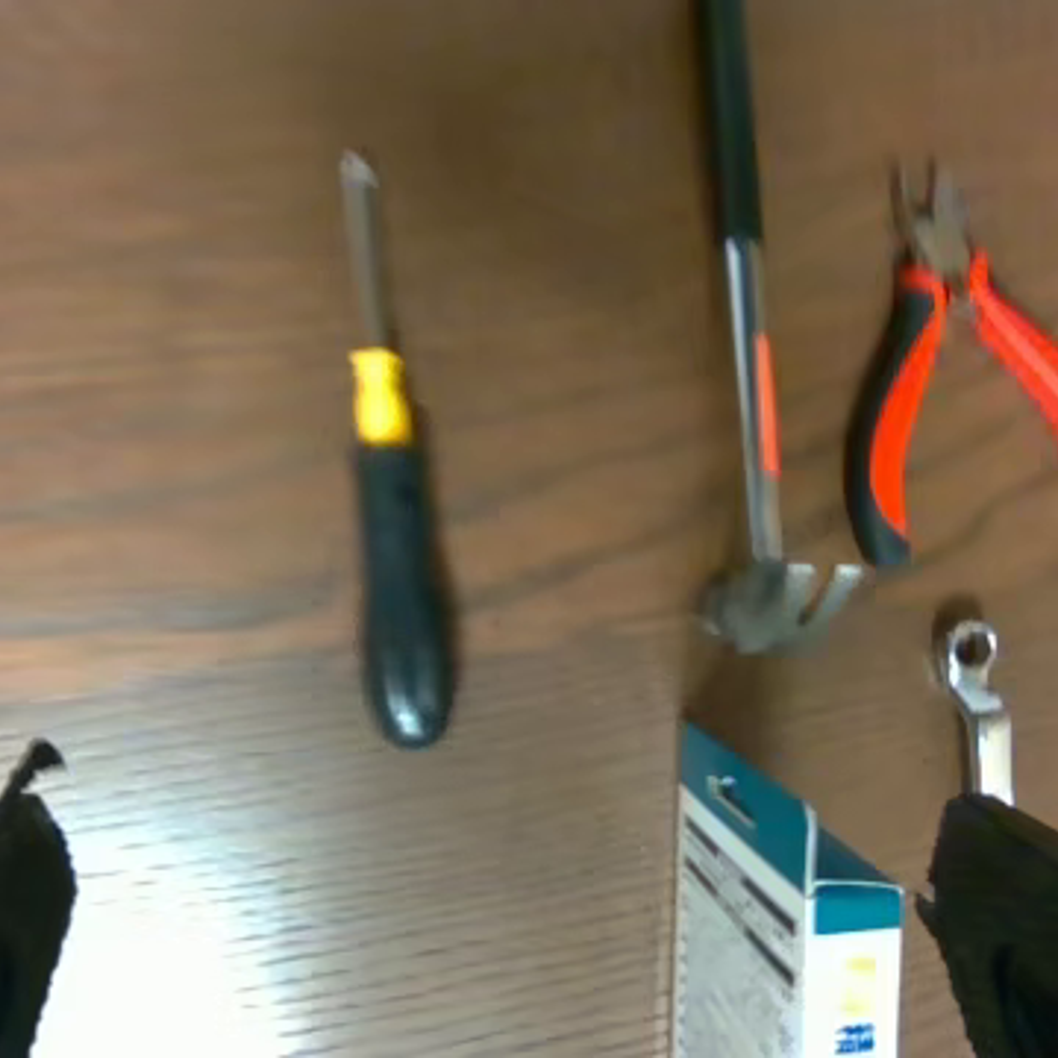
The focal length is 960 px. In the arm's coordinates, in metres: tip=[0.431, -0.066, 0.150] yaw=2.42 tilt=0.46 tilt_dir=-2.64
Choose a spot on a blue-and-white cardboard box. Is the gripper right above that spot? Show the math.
Blue-and-white cardboard box: at (789, 912)
Going straight down, the gripper lands at: (398, 668)
Gap right in the picture ≈ 0.078 m
Gap up in the picture ≈ -0.046 m
Picture right, in the arm's axes = (cos(yaw), sin(yaw)) = (cos(2.42), sin(2.42)) = (-0.751, 0.661)
Picture up, in the arm's axes = (-sin(yaw), cos(yaw)) = (-0.661, -0.751)
Move = gap right × picture right + gap up × picture up = 0.078 × (-0.751, 0.661) + (-0.046) × (-0.661, -0.751) = (-0.028, 0.086) m
New position = tip + move = (0.431, -0.066) + (-0.028, 0.086) = (0.403, 0.020) m
Length of the move = √((-0.028)² + 0.086²) = 0.090 m
Lined up (within 0.02 m)? 0.090 ≥ 0.02, so no
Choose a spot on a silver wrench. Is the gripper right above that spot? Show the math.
Silver wrench: at (965, 642)
Going straight down, the gripper lands at: (398, 668)
Gap right in the picture ≈ 0.163 m
Gap up in the picture ≈ 0.002 m
Picture right, in the arm's axes = (cos(yaw), sin(yaw)) = (cos(2.42), sin(2.42)) = (-0.751, 0.661)
Picture up, in the arm's axes = (-sin(yaw), cos(yaw)) = (-0.661, -0.751)
Move = gap right × picture right + gap up × picture up = 0.163 × (-0.751, 0.661) + 0.002 × (-0.661, -0.751) = (-0.124, 0.106) m
New position = tip + move = (0.431, -0.066) + (-0.124, 0.106) = (0.307, 0.040) m
Length of the move = √((-0.124)² + 0.106²) = 0.163 m
Lined up (within 0.02 m)? 0.163 ≥ 0.02, so no
